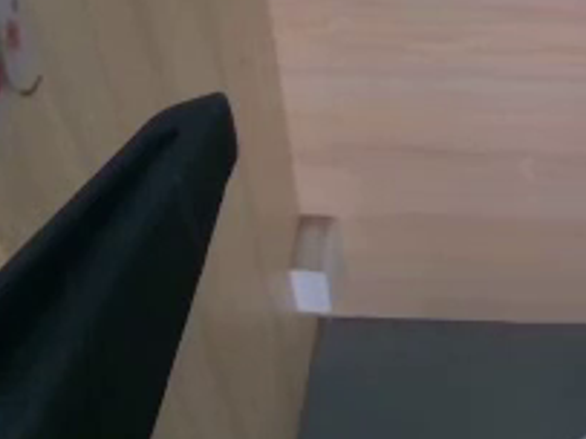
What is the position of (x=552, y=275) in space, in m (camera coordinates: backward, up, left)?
(-1.131, -0.072, -0.314)

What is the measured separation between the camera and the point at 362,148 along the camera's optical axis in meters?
1.008

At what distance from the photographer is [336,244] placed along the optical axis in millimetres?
1103

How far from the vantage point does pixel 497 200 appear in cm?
104.0

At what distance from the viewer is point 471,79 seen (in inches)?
35.96

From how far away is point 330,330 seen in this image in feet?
4.006

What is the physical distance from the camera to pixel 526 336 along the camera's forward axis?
118.2cm

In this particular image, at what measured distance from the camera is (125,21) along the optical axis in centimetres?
56.5

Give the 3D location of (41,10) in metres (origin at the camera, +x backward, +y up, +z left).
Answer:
(-0.476, 0.098, 0.113)

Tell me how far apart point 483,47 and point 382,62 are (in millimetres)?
99

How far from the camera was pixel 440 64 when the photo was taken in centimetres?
90.6

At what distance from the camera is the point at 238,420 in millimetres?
858

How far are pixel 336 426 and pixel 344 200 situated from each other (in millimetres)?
274

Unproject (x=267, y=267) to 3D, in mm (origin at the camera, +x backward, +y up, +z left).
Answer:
(-943, -46, 21)
